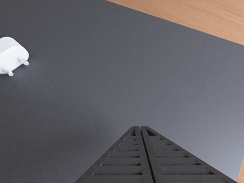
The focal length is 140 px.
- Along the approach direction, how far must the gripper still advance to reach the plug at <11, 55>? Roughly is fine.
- 8 centimeters in the pointing direction.
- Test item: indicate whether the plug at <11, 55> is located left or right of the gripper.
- That's left.
